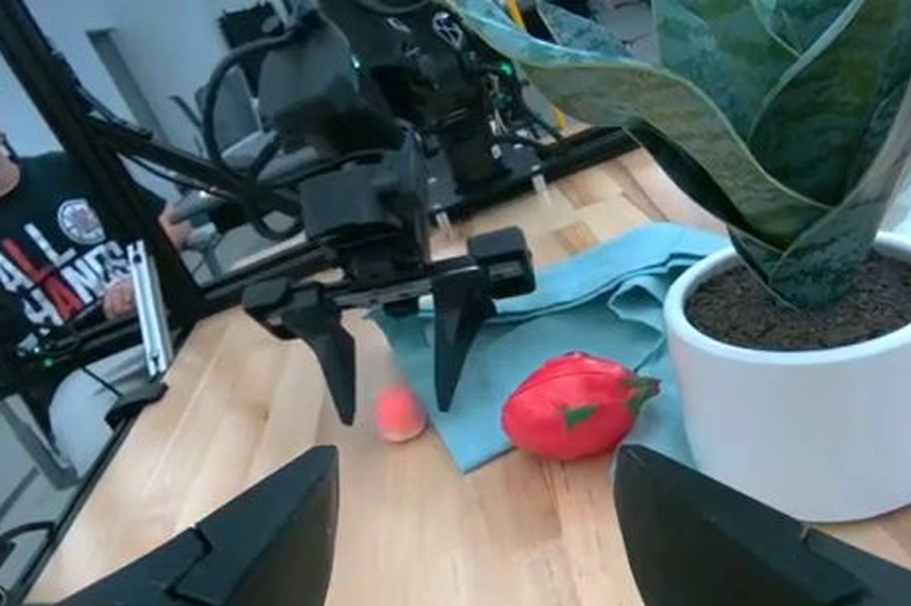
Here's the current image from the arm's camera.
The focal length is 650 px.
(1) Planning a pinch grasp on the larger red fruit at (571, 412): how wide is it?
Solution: About 54 mm.
